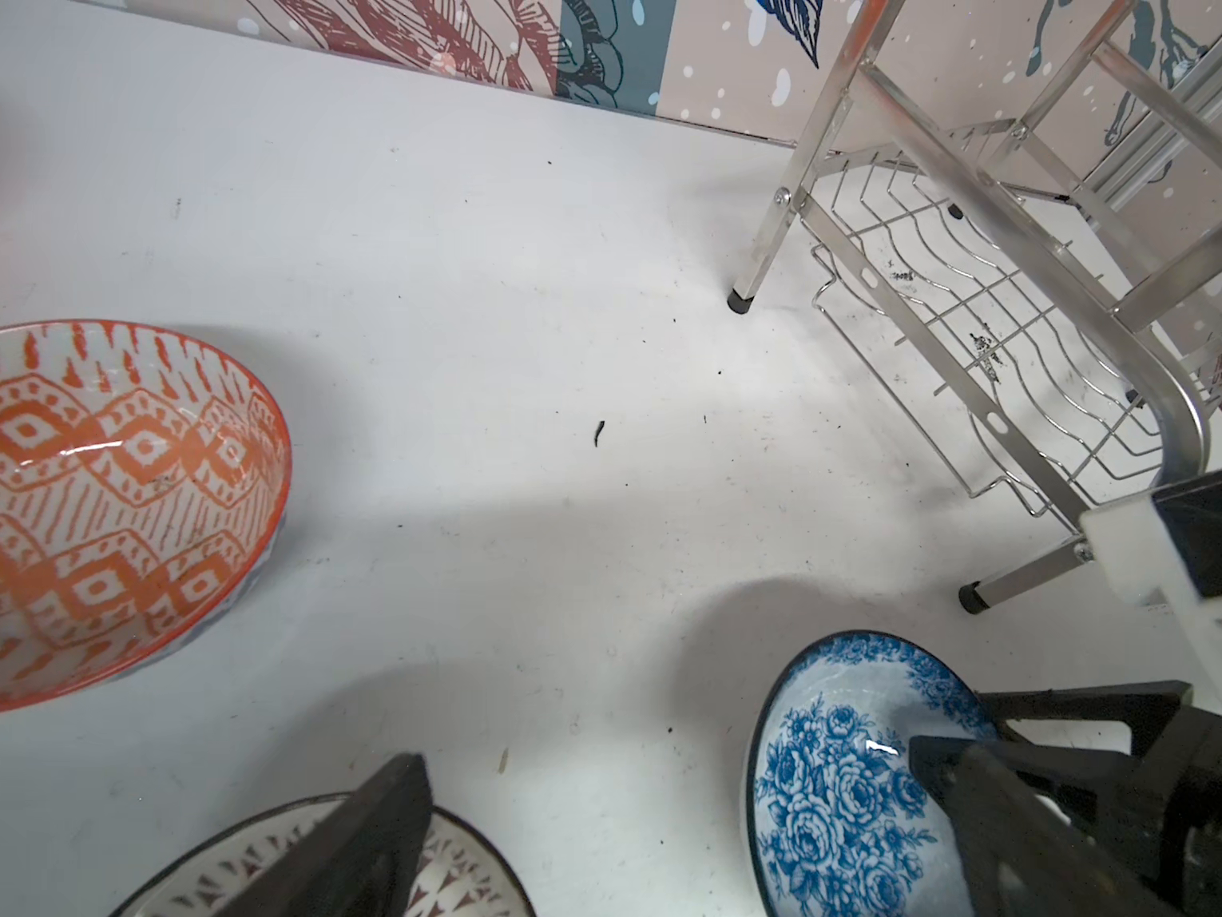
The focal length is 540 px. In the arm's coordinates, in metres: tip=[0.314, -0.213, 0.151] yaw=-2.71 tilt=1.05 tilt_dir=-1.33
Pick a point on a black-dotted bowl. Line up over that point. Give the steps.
Black-dotted bowl: pixel (462, 897)
Spot straight below the gripper: (565, 807)
Gap right in the picture ≈ -0.033 m
Gap up in the picture ≈ -0.023 m
Picture right, in the arm's axes = (cos(yaw), sin(yaw)) = (cos(-2.71), sin(-2.71)) = (-0.908, -0.418)
Picture up, in the arm's axes = (-sin(yaw), cos(yaw)) = (0.418, -0.908)
Move = gap right × picture right + gap up × picture up = -0.033 × (-0.908, -0.418) + (-0.023) × (0.418, -0.908) = (0.020, 0.035) m
Target = tip + move = (0.314, -0.213) + (0.020, 0.035) = (0.334, -0.178) m
Length of the move = √(0.020² + 0.035²) = 0.040 m
Lined up before the move (within 0.02 m)? 0.040 ≥ 0.02, so no
